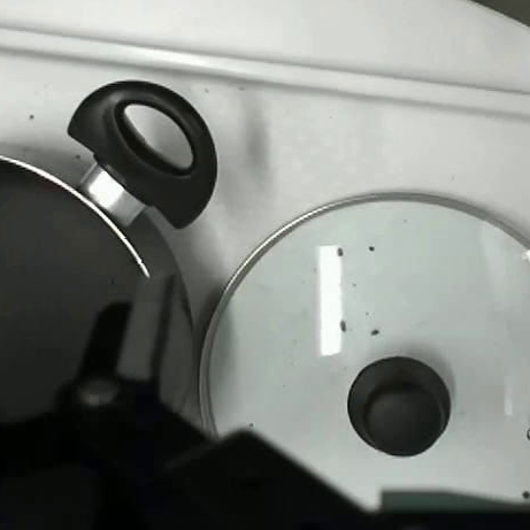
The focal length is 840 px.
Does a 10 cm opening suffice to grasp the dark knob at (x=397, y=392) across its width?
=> yep
